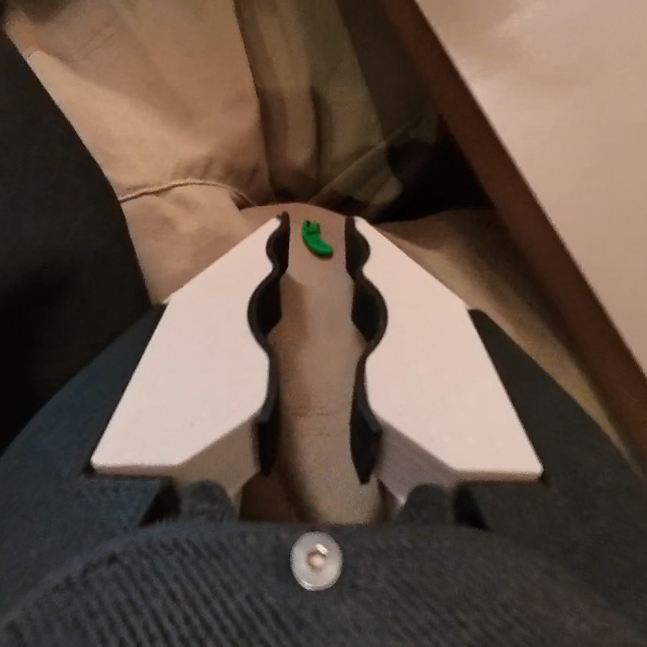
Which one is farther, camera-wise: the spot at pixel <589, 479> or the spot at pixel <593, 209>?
The spot at pixel <593, 209> is more distant.

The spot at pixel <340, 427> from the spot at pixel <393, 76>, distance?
Estimated: 0.139 metres.

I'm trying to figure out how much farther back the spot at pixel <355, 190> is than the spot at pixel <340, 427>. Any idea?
Approximately 0.058 metres.

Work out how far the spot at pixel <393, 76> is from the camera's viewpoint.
The spot at pixel <393, 76> sits about 0.168 metres away.

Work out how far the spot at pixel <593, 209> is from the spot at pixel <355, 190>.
About 0.107 metres, straight-line.

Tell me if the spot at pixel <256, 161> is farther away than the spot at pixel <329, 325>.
Yes.

